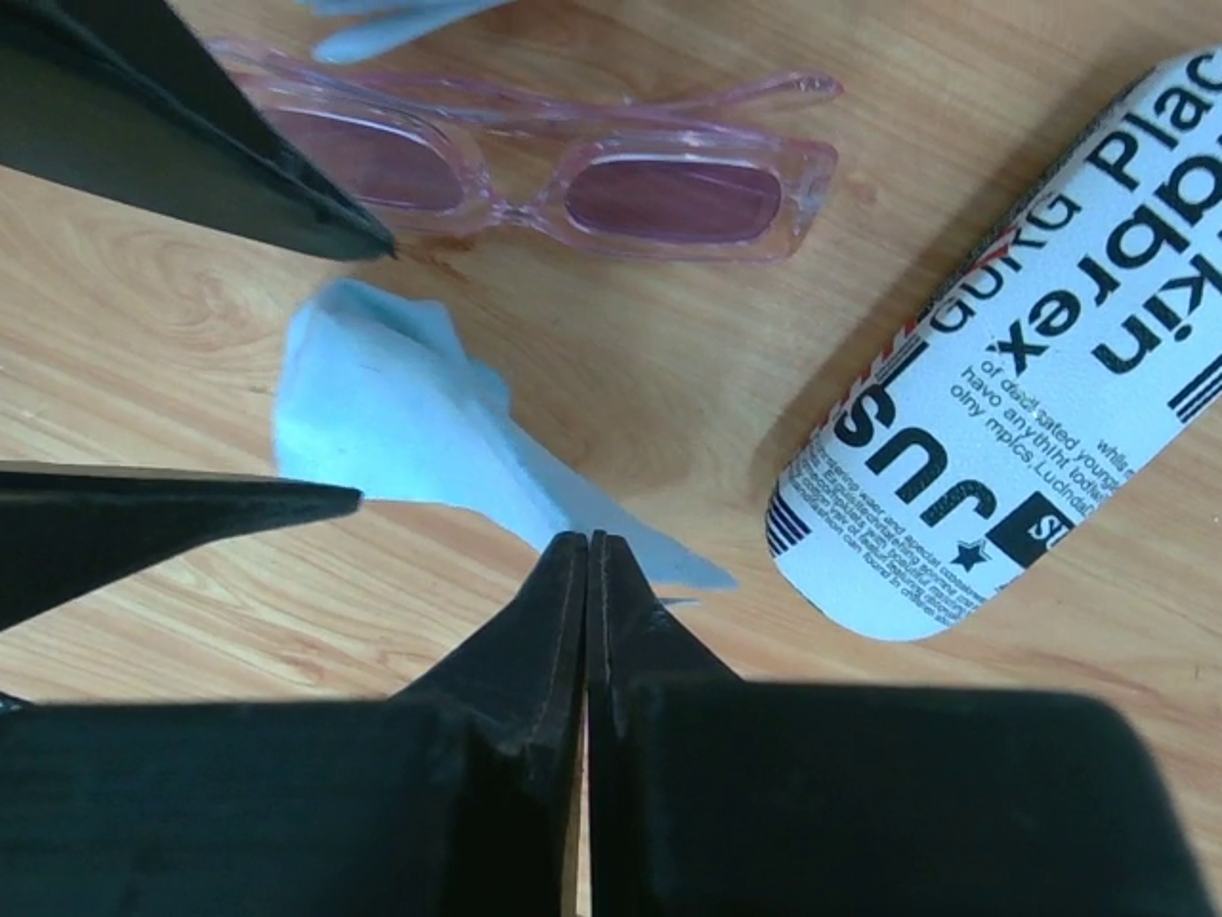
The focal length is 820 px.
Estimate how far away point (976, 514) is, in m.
0.19
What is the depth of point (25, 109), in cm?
10.8
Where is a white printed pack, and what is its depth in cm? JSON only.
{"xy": [1192, 224], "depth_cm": 17.1}
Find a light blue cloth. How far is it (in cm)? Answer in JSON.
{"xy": [394, 428], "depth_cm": 18.5}
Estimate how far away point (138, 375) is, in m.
0.24
